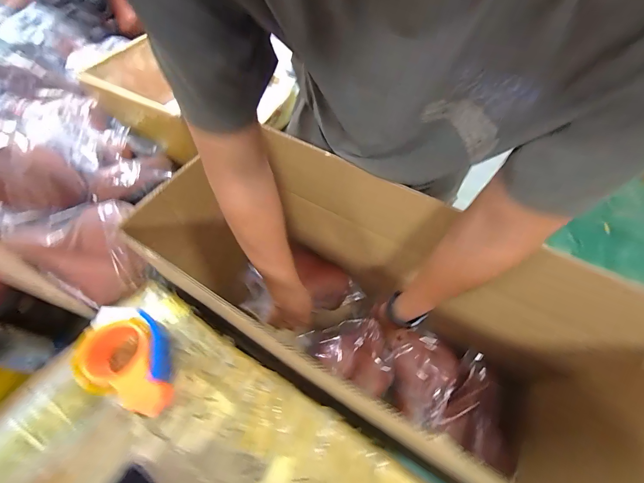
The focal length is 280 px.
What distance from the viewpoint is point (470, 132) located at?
0.970 feet

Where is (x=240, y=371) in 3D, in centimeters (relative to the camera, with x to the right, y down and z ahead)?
(-12.5, 20.0, 43.6)

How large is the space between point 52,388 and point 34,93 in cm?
72.8

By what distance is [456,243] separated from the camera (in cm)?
37.8

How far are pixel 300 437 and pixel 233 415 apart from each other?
10.2 cm

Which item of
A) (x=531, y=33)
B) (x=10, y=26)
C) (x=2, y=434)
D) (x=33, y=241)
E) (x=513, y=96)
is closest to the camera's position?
(x=531, y=33)

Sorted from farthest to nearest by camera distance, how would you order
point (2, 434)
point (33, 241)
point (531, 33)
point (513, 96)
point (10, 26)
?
1. point (10, 26)
2. point (33, 241)
3. point (2, 434)
4. point (513, 96)
5. point (531, 33)

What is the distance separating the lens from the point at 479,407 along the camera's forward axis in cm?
66.3

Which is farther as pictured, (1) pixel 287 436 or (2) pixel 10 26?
(2) pixel 10 26

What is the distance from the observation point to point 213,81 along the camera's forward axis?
27.4 centimetres

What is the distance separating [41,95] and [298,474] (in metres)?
1.00

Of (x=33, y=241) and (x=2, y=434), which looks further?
(x=33, y=241)

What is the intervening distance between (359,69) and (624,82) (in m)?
0.19

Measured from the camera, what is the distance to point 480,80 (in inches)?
9.95

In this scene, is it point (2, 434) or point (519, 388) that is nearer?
point (2, 434)

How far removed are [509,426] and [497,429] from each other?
4.3cm

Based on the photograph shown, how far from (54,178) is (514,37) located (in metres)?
0.67

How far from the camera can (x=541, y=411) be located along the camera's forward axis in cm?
69.2

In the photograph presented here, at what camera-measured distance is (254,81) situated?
30.8 centimetres

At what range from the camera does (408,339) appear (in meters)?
0.76

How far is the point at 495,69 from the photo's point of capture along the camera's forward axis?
0.24 m

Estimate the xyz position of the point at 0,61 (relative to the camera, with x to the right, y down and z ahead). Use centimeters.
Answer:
(-78.4, -43.9, 69.3)

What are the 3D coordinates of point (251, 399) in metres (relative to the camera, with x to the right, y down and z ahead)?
(-0.103, 0.232, 0.418)
